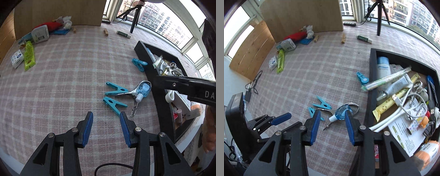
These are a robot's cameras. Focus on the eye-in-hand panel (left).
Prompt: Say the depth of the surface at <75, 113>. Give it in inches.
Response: 6.1 inches

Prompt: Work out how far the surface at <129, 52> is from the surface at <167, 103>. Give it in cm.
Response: 21.2 centimetres

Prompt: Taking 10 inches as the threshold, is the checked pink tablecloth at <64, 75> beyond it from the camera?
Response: no

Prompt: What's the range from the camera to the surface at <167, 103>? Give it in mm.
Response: 167 millimetres

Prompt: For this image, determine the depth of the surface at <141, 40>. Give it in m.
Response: 0.345 metres

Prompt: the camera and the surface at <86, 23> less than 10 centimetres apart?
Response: no

